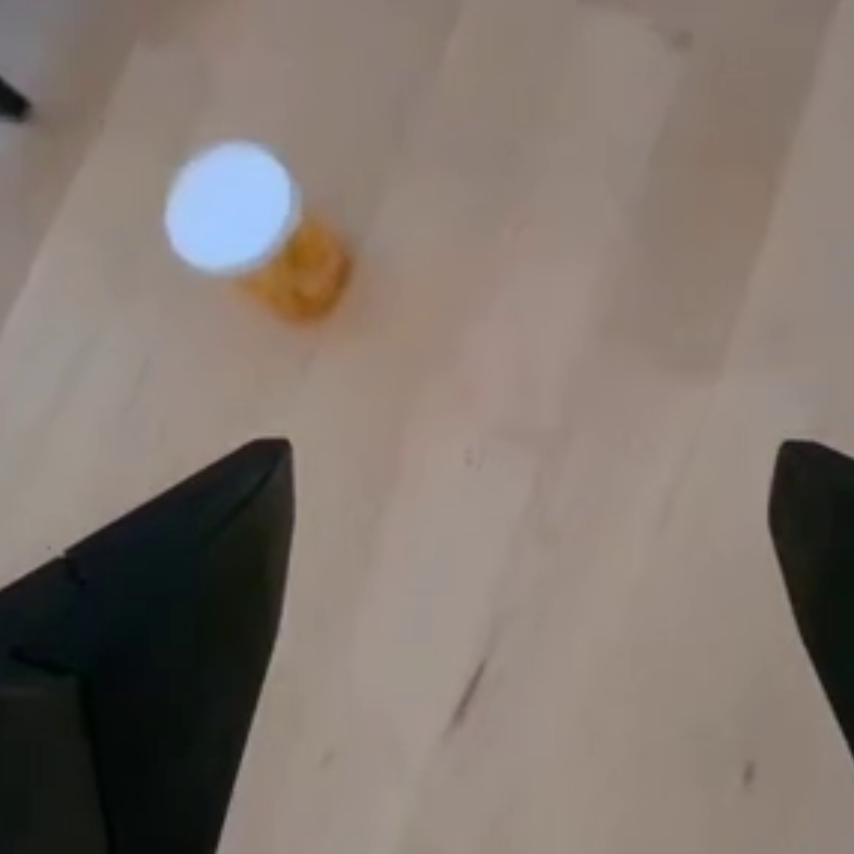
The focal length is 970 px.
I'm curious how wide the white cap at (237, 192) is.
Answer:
That'd be about 43 mm.
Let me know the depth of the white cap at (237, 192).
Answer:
318 mm or so.
